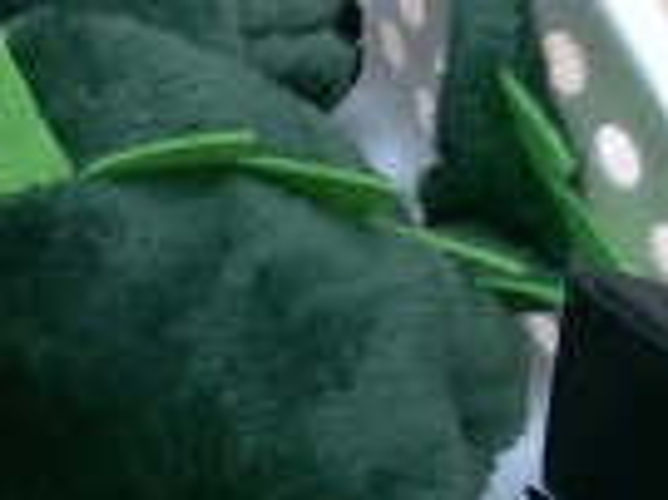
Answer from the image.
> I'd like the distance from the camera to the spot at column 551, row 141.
around 13.9 cm
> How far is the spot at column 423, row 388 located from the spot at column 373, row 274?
around 1.3 cm
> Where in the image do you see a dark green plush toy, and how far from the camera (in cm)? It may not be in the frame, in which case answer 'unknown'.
column 165, row 403, 10.2 cm
